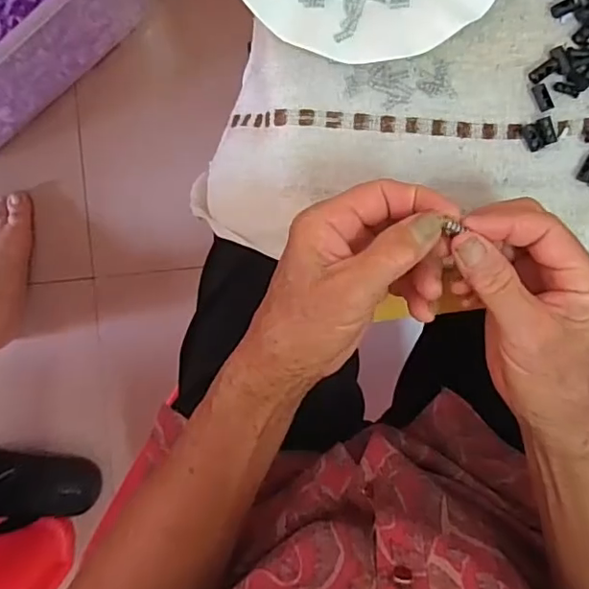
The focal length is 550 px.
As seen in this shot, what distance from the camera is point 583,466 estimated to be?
306mm

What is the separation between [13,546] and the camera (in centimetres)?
88.3

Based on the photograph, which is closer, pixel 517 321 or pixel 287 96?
pixel 517 321

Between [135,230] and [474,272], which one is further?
[135,230]

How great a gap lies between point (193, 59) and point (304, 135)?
0.551 m

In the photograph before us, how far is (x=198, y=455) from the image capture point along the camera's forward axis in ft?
1.072

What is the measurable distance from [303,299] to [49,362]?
75.3 cm

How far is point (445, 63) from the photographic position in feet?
1.099

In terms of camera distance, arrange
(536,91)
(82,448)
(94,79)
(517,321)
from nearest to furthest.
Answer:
(517,321) → (536,91) → (94,79) → (82,448)

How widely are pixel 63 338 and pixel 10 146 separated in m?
0.301

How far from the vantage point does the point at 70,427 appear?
0.953m

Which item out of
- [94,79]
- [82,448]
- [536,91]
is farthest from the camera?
[82,448]

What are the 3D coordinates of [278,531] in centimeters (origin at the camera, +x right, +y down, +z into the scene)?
(-0.8, 14.7, 39.6)

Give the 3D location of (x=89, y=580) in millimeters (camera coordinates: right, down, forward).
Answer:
(-113, 153, 356)

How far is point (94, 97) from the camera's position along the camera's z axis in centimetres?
81.5

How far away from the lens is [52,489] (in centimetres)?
93.2

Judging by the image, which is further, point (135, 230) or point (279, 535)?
point (135, 230)

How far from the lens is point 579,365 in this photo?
278 mm

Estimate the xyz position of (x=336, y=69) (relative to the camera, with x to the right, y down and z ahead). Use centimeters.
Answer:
(2.7, -14.9, 33.8)

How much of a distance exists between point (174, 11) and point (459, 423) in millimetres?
692

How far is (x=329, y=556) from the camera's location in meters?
0.347

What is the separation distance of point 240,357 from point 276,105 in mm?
164
